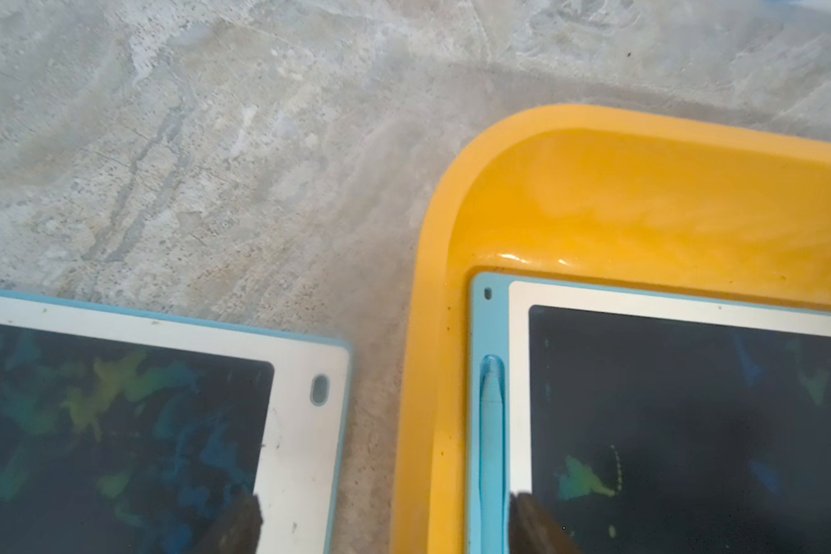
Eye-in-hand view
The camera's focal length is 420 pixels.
Prompt: Relative to the gripper, how far over to the left or right is the writing tablet at (756, 454) in centimeters? Roughly is fine. Tell me briefly.
Response: Just about 15 centimeters right.

Prompt: How far must the end effector move forward until its tips are level with the writing tablet at (756, 454) in centimeters? Roughly is fine. Tell me briefly.
Response: About 6 centimeters, forward only.

